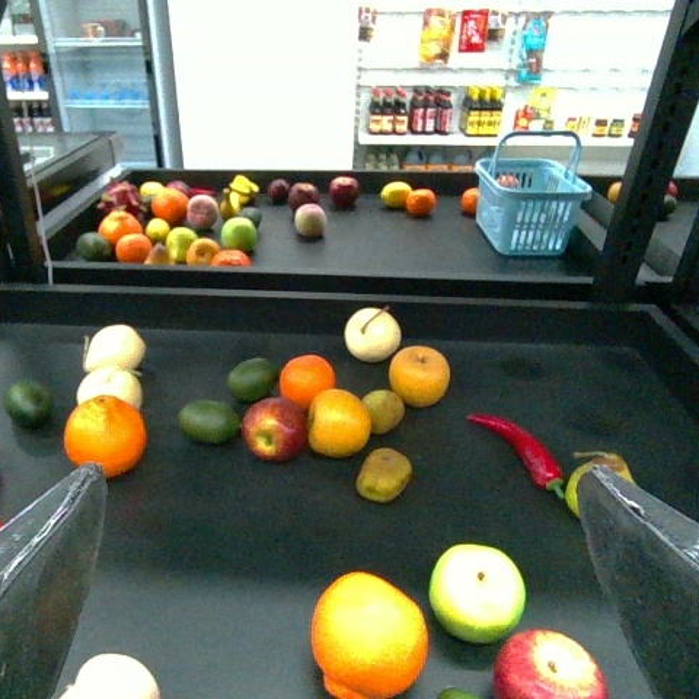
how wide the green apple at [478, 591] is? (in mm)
approx. 85 millimeters
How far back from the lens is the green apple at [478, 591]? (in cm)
approx. 50.3 centimeters
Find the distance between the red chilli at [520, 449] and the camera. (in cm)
approx. 73.6 centimeters
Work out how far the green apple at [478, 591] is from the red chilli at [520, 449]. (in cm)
approx. 28.1 centimeters
